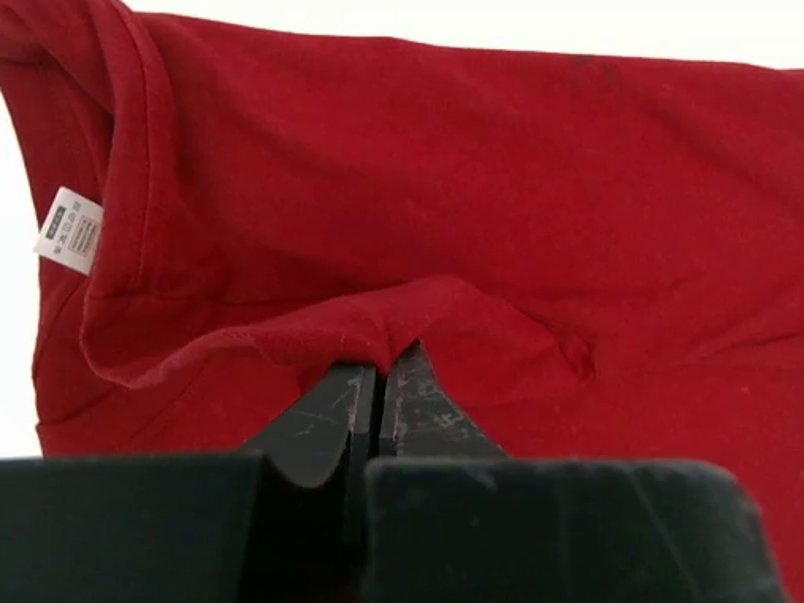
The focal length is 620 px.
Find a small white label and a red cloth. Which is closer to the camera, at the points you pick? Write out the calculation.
Small white label: pixel (70, 232), depth ≈ 21.9 cm
Red cloth: pixel (641, 257), depth ≈ 26.2 cm
Compare the depths: 21.9 < 26.2
Answer: small white label
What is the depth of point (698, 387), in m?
0.279
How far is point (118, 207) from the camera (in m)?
0.211
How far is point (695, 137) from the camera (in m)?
0.264
